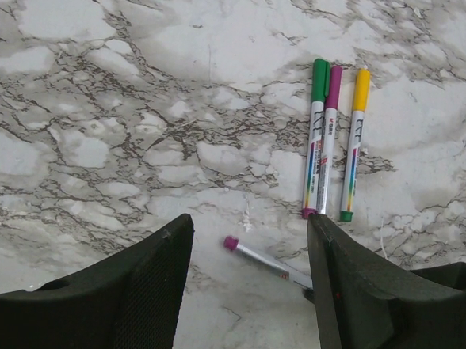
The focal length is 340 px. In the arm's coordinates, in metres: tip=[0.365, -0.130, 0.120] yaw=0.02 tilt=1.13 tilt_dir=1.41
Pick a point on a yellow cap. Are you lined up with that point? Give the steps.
Yellow cap: at (363, 74)
Where the gripper would land, going straight down: (199, 234)
Gap right in the picture ≈ 0.140 m
Gap up in the picture ≈ 0.147 m
Picture right, in the arm's axes = (cos(yaw), sin(yaw)) = (cos(0.02), sin(0.02)) = (1.000, 0.020)
Picture up, in the arm's axes = (-sin(yaw), cos(yaw)) = (-0.020, 1.000)
Move = gap right × picture right + gap up × picture up = 0.140 × (1.000, 0.020) + 0.147 × (-0.020, 1.000) = (0.137, 0.150) m
New position = tip + move = (0.365, -0.130) + (0.137, 0.150) = (0.502, 0.020) m
Length of the move = √(0.137² + 0.150²) = 0.203 m
Lined up (within 0.02 m)? 0.203 ≥ 0.02, so no
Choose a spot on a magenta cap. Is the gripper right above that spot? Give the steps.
Magenta cap: at (334, 77)
Where the gripper would land, going straight down: (199, 234)
Gap right in the picture ≈ 0.110 m
Gap up in the picture ≈ 0.138 m
Picture right, in the arm's axes = (cos(yaw), sin(yaw)) = (cos(0.02), sin(0.02)) = (1.000, 0.020)
Picture up, in the arm's axes = (-sin(yaw), cos(yaw)) = (-0.020, 1.000)
Move = gap right × picture right + gap up × picture up = 0.110 × (1.000, 0.020) + 0.138 × (-0.020, 1.000) = (0.107, 0.140) m
New position = tip + move = (0.365, -0.130) + (0.107, 0.140) = (0.472, 0.010) m
Length of the move = √(0.107² + 0.140²) = 0.176 m
Lined up (within 0.02 m)? 0.176 ≥ 0.02, so no
